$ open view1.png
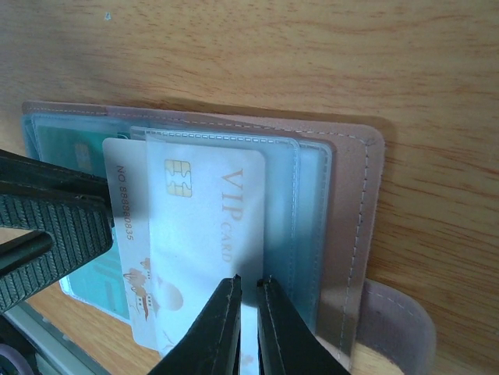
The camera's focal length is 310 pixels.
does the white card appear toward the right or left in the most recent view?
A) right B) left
B
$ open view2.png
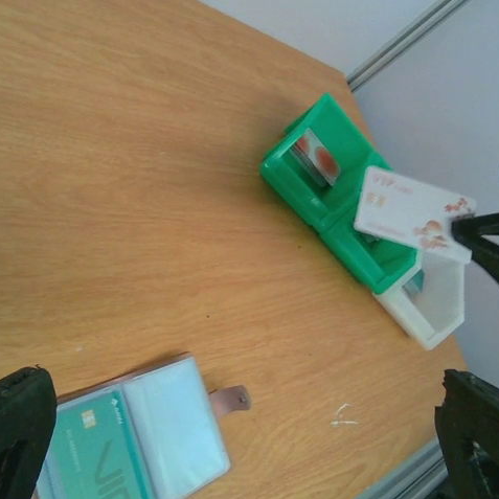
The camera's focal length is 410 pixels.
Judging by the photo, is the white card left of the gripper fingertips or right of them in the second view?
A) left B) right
B
